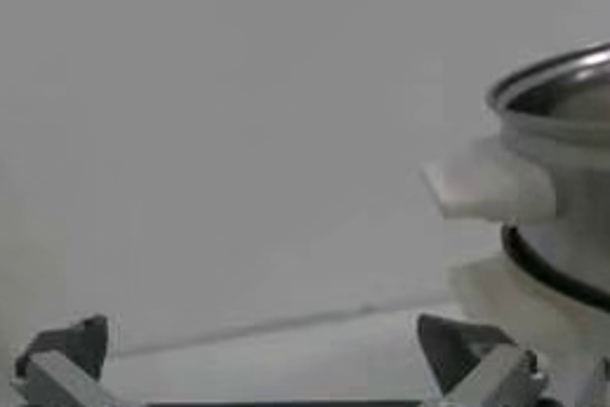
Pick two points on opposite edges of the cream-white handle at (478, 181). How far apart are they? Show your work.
True span ≈ 5.4 cm
Endpoints: (427, 181), (549, 181)
Apparent span = 549 - 427 = 122 px
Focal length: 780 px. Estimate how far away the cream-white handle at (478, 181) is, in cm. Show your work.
Depth = focal length × true span / apparent span = 780 × 5.4 / 122 = 34.5 cm
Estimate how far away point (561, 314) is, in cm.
31.5
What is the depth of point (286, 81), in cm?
65.3
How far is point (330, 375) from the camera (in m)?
0.59
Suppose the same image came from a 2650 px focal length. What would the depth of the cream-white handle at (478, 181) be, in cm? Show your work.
Depth = focal length × true span / apparent span = 2650 × 5.4 / 122 = 117.3 cm
